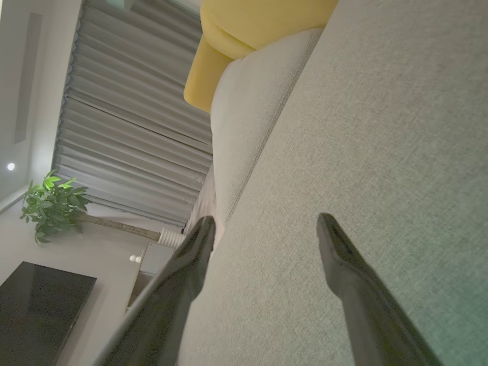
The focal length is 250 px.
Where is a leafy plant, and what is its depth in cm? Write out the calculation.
Location: (55, 202)
Endpoints: (21, 215), (84, 195)
Apparent size = √((84 - 21)² + (215 - 195)²) = 66 px
Physical size ≈ 75.3 cm
Distance = focal length × physical size / apparent size = 250 × 75.3 / 66 = 285.2 cm
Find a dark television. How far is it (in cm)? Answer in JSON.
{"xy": [16, 332], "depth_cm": 195.8}
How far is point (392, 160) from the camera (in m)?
0.161
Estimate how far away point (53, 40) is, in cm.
282.7
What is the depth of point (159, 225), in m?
4.053
